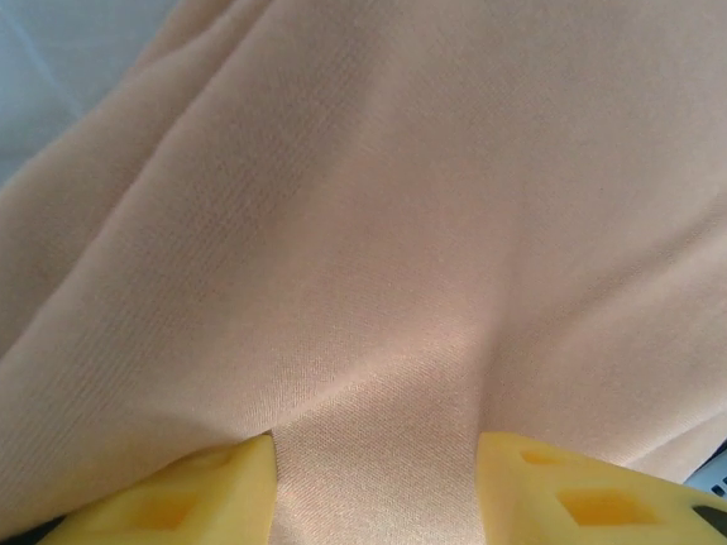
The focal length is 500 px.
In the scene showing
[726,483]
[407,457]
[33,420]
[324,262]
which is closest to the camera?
[33,420]

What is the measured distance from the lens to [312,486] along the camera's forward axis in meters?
0.099

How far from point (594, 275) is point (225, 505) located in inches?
3.68

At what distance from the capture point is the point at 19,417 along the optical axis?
6.1 cm

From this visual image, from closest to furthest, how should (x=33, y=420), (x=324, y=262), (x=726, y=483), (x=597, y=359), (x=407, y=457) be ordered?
(x=33, y=420), (x=324, y=262), (x=407, y=457), (x=597, y=359), (x=726, y=483)

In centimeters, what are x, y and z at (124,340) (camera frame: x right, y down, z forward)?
(-3.2, 0.9, 6.6)

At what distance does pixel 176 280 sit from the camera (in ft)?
0.224

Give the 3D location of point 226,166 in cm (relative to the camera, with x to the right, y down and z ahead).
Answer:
(-1.9, -1.4, 6.7)

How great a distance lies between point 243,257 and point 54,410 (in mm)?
31

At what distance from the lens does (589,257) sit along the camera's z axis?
11.3cm

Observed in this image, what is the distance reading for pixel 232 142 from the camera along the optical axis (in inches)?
2.64

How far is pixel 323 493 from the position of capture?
10.1 cm

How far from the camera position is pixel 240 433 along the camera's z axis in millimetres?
86

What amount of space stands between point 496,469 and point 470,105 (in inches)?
2.40

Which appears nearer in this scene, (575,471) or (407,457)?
(575,471)

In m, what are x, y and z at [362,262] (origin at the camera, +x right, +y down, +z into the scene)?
(0.000, -0.002, 0.087)

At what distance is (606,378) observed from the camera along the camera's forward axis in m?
0.128

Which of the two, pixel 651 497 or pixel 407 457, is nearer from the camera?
pixel 651 497

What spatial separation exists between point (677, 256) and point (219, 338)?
0.113m

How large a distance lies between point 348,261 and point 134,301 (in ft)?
0.112

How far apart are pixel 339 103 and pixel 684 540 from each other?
7.0 cm

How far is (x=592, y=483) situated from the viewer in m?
0.070

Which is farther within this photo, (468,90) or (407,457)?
(407,457)
